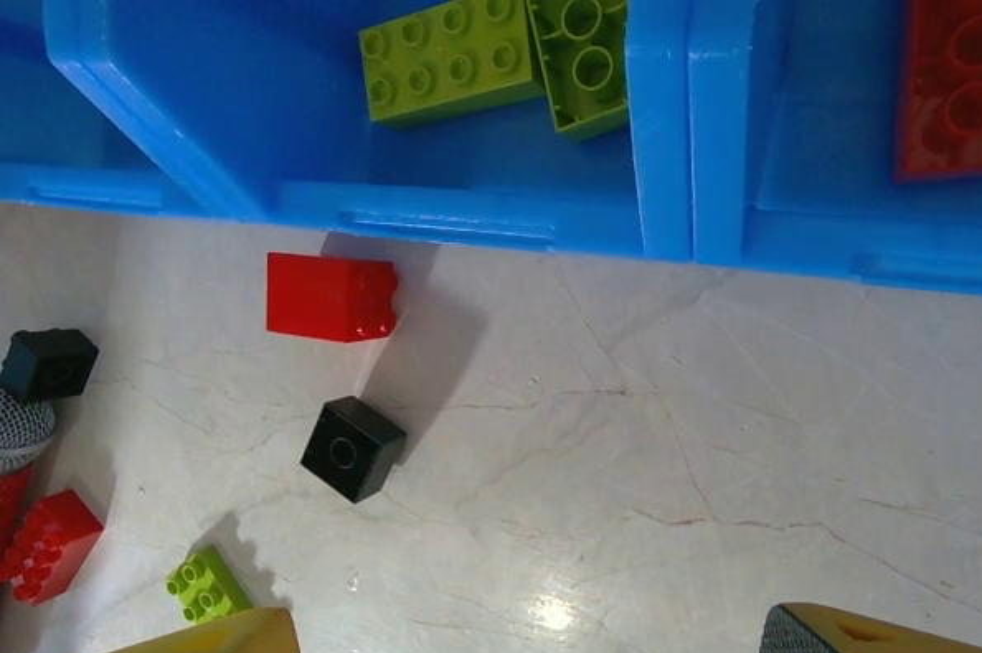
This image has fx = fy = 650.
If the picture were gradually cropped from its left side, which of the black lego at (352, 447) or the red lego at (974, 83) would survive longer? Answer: The red lego
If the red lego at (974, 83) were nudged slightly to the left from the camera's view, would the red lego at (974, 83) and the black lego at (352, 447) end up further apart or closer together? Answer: Closer together
